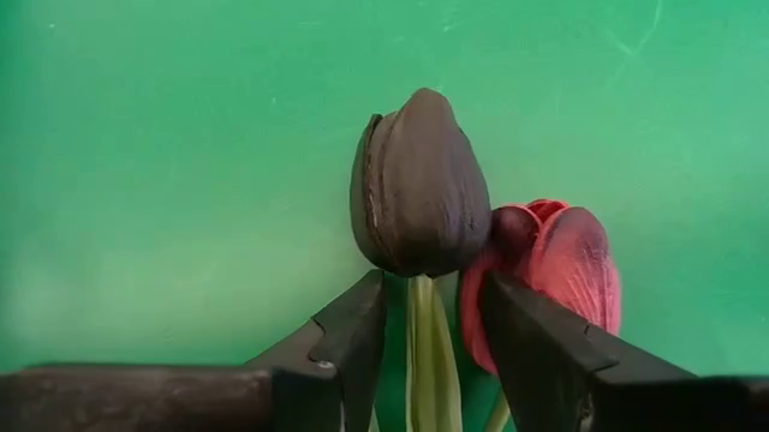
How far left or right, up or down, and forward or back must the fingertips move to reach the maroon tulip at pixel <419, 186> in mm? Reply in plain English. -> It's 3mm left, 33mm up and 15mm back.
